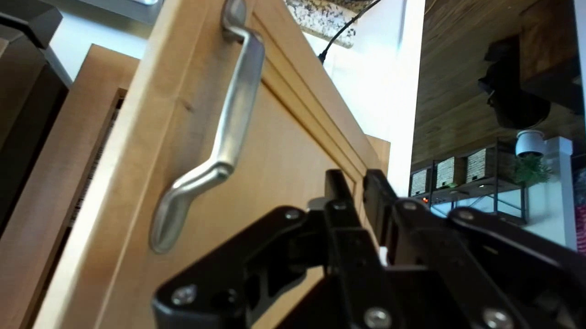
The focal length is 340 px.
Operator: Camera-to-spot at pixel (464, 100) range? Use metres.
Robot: 2.95
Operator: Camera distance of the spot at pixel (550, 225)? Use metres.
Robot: 3.11
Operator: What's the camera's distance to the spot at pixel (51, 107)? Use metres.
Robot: 0.33
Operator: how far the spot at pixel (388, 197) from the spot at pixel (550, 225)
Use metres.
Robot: 3.82
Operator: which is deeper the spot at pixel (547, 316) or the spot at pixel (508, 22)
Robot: spot at pixel (508, 22)
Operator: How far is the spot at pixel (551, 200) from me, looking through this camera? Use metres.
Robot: 3.17
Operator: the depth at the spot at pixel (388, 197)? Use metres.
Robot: 0.14
